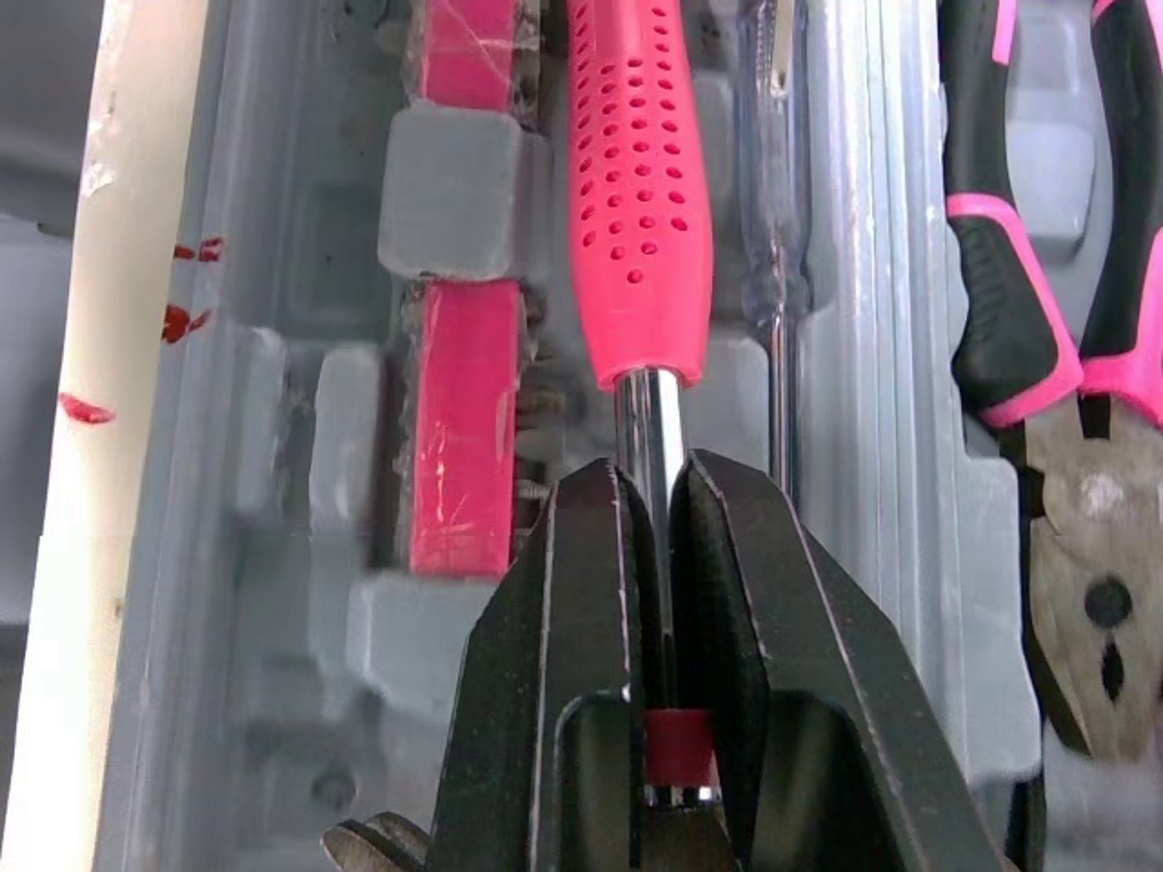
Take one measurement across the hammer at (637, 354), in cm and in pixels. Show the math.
True span ≈ 1.6 cm
Opposite edges: (590, 355), (703, 354)
Span in the image = sqrt((703 - 590)^2 + (355 - 354)^2) = 113 px
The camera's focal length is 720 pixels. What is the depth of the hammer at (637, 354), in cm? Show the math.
Depth = focal length * true span / span in the image = 720 * 1.6 / 113 = 10.2 cm
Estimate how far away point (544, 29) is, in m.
0.13
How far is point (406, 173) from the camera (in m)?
0.12
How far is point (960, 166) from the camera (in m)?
0.13
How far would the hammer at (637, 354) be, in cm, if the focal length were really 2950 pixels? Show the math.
Depth = focal length * true span / span in the image = 2950 * 1.6 / 113 = 41.8 cm
